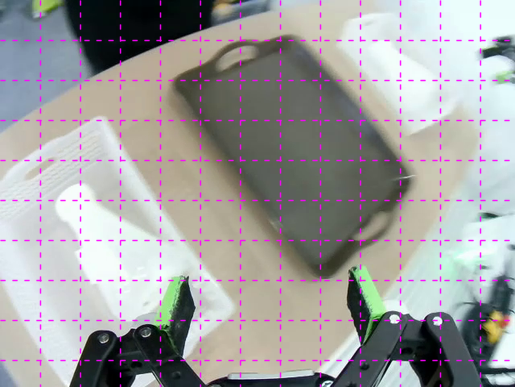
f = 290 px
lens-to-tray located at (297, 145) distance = 47.6 cm
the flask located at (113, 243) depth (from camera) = 28.6 cm
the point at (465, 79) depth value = 110.9 cm
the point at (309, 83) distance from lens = 53.0 cm
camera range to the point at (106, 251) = 28.1 cm
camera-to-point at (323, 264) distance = 41.9 cm
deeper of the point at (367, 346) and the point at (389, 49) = The point at (389, 49)
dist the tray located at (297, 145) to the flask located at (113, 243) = 32.2 cm
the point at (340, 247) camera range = 44.2 cm
